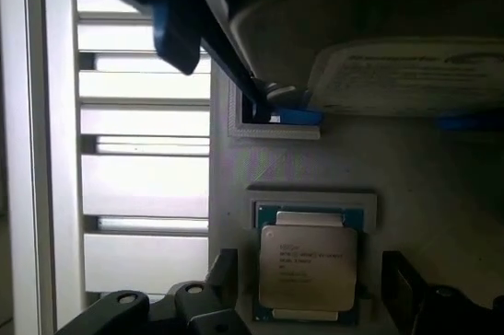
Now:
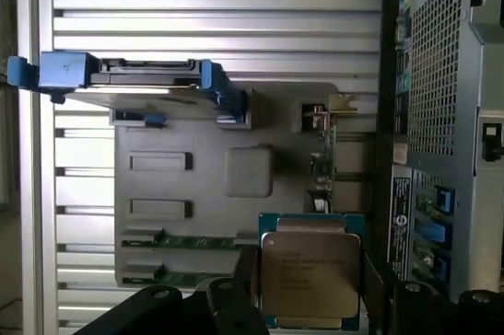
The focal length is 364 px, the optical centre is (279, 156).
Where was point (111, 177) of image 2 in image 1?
[198, 236]
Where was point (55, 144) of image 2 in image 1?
[81, 169]
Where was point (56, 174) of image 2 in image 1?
[84, 228]
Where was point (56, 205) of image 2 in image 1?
[86, 290]
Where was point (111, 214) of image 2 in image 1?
hidden
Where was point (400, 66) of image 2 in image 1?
out of view
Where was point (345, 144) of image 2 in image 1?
out of view
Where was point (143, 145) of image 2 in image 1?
[274, 175]
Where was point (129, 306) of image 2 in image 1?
on the gripper
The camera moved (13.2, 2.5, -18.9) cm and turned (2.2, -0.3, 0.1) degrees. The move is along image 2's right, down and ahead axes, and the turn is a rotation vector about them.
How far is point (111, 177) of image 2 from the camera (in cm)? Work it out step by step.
Match in image 1: (198, 236)
Lens distortion: small
With the camera's turn undone = (198, 236) rotated by (-2.2, 0.3, -0.1) degrees = (199, 251)
Parallax in x = 199 - 111 = 88 px
Pixels from centre = 199 - 279 = -80 px
Depth = (focal length * move right - pixels from centre * move ahead) / parallax = (364 * 13.2 - (-80) * (-18.9)) / 88 = (4804.8 - 1512) / 88 = 3292.8 / 88 = 37.4 cm
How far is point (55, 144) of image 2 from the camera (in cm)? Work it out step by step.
Match in image 1: (81, 169)
Lens distortion: small
With the camera's turn undone = (81, 169) rotated by (-2.2, 0.3, -0.1) degrees = (83, 183)
Parallax in y = 183 - 144 = 39 px
Pixels from centre = 183 - 156 = 27 px
Depth = (focal length * move down - pixels from centre * move ahead) / parallax = (364 * 2.5 - 27 * (-18.9)) / 39 = (910 - (-510.3)) / 39 = 1420.3 / 39 = 36.4 cm
